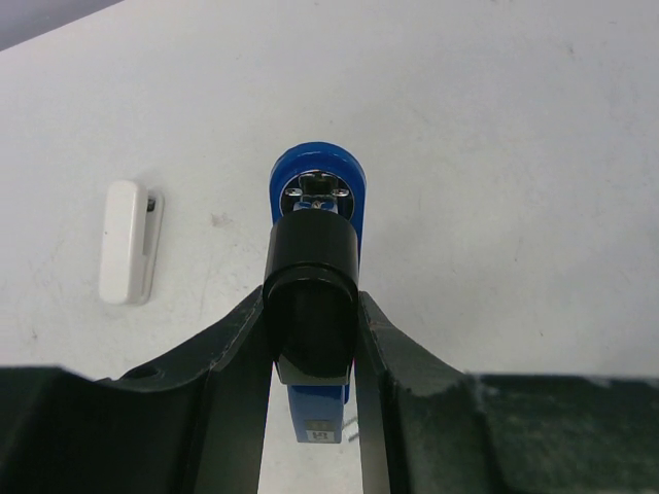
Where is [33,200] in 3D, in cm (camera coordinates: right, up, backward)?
(-27.9, 4.9, -37.9)

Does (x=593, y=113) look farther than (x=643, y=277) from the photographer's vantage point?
Yes

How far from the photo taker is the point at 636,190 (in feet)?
1.227

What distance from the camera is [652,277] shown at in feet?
1.184

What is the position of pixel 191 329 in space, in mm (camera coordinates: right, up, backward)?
(-121, -69, -358)

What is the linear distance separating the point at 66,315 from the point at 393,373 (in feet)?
1.251

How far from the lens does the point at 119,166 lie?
384mm

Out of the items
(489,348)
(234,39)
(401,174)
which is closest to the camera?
(489,348)

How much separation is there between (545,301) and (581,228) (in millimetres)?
77

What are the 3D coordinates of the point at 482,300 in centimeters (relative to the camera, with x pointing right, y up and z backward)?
(13.8, -4.3, -35.9)

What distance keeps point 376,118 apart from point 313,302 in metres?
0.314

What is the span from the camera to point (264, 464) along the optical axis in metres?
0.097

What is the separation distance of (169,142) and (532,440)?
1.350ft

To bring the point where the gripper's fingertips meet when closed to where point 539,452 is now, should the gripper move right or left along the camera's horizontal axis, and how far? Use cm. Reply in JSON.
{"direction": "right", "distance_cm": 2.1}

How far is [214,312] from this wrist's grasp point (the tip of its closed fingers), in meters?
0.235

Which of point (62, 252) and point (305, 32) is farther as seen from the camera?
point (305, 32)

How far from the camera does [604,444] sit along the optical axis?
0.099 feet

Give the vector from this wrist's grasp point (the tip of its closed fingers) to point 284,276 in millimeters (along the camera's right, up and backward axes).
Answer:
(-7, 10, 36)

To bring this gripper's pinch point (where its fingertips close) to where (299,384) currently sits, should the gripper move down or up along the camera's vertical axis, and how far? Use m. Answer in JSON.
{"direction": "down", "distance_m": 0.028}

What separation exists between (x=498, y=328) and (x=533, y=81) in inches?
9.58

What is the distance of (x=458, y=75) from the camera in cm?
39.5

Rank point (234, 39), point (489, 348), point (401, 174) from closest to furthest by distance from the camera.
point (489, 348) < point (401, 174) < point (234, 39)

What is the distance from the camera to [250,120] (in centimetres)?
38.9

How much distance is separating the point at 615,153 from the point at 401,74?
217 millimetres

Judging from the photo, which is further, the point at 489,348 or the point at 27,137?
the point at 27,137

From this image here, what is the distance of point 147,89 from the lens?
39.6cm

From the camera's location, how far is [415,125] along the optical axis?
1.270 ft
